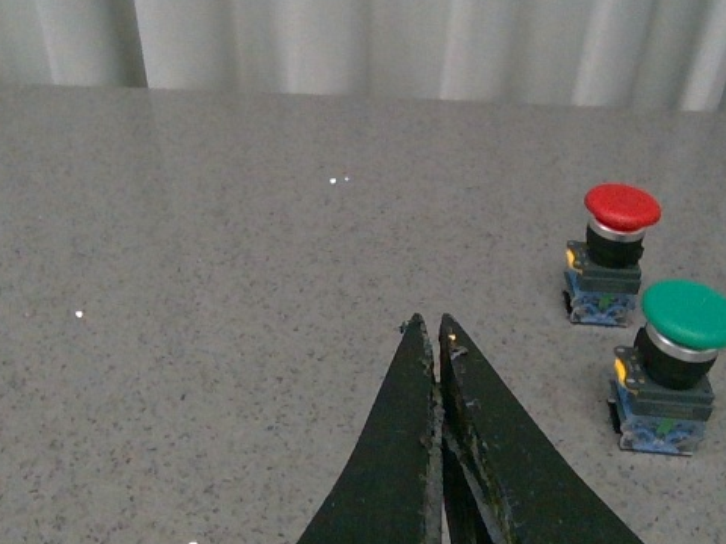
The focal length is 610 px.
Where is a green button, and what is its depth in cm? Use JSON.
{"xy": [690, 313], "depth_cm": 23.4}
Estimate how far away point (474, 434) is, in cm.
7.1
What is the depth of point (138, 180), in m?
0.474
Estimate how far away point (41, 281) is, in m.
0.364
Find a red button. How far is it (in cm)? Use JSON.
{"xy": [623, 207], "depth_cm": 31.2}
